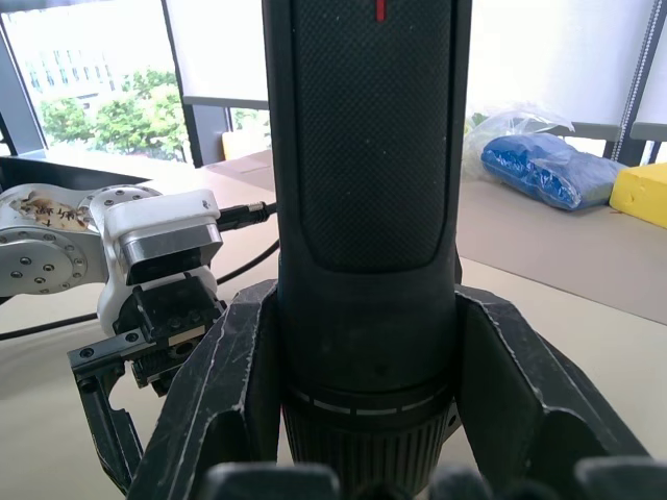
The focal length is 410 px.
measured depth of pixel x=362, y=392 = 74 mm
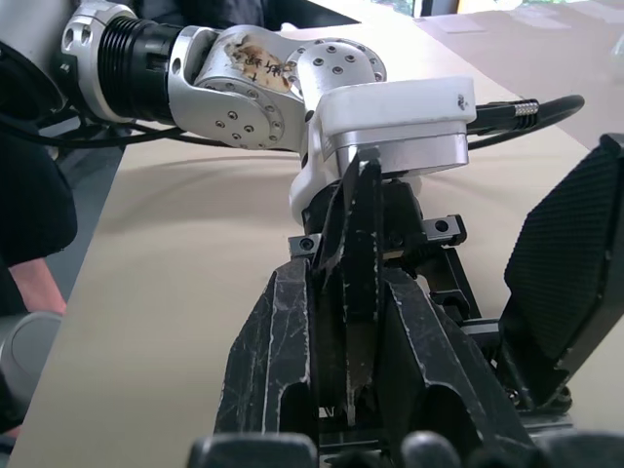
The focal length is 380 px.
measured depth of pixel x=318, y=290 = 81 mm
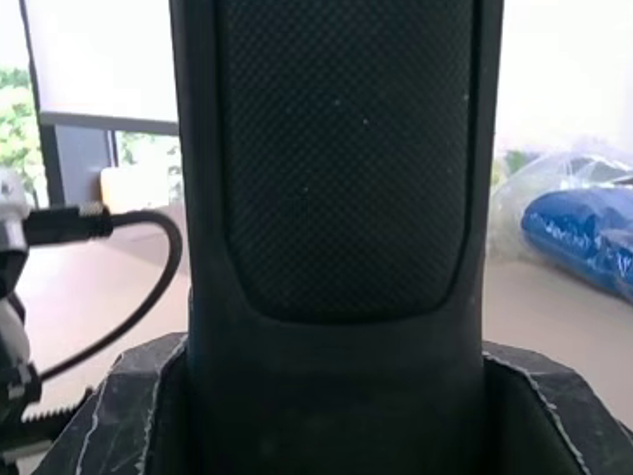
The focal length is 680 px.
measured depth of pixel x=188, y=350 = 76 mm
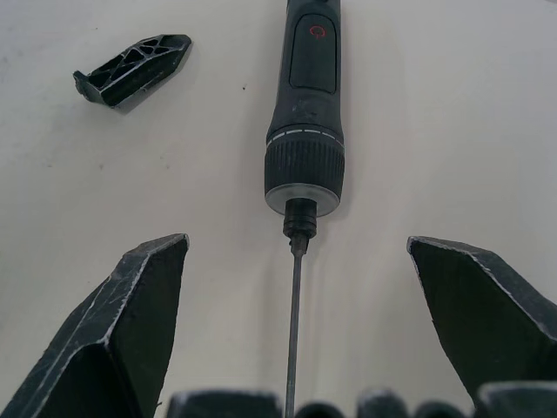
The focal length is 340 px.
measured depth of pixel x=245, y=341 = 134 mm
